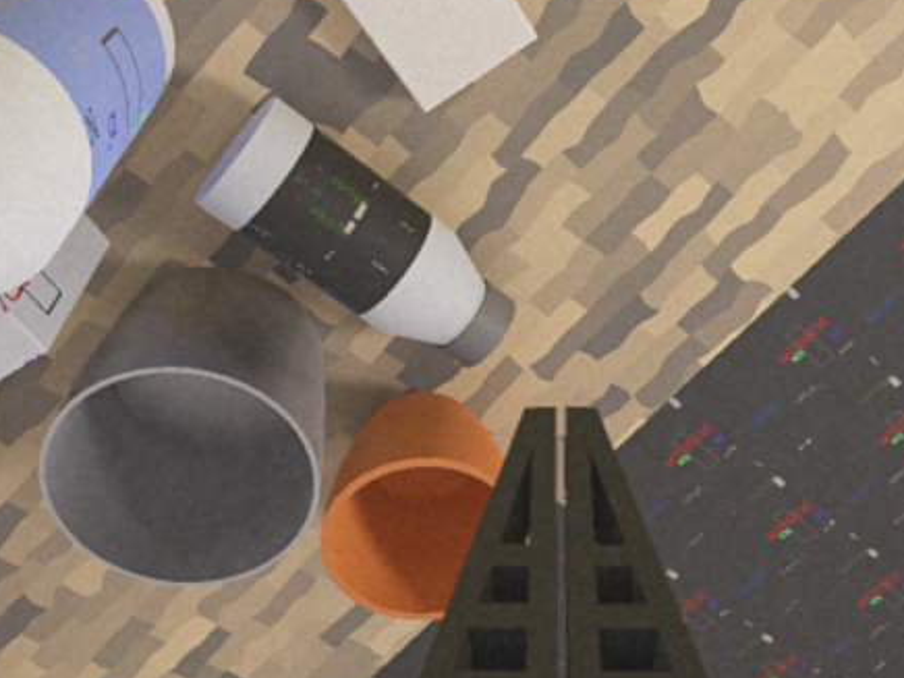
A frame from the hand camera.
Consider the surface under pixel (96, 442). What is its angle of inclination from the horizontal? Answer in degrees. roughly 87 degrees
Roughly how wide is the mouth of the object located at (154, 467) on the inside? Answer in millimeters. roughly 82 mm
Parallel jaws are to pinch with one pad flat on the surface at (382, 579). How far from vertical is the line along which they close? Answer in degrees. roughly 84 degrees
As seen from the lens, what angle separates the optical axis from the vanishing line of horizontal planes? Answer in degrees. roughly 60 degrees
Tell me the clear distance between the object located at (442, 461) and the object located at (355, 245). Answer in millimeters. roughly 21 mm
